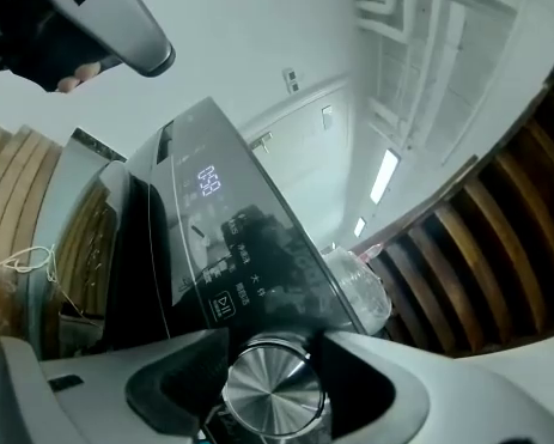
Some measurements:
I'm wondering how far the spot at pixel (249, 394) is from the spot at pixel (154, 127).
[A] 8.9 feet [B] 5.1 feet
B
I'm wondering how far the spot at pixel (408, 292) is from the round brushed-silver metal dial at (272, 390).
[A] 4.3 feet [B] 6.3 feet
B
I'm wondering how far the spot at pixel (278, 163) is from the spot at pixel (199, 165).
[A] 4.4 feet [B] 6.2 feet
B
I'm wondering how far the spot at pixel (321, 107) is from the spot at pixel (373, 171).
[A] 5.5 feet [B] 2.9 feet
A
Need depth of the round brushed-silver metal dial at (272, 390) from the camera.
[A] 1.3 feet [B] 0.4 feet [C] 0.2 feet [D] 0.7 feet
C
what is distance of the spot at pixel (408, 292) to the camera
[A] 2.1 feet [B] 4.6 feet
B
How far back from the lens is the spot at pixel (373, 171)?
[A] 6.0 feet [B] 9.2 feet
B
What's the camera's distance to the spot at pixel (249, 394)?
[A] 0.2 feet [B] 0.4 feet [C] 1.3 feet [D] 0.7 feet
A
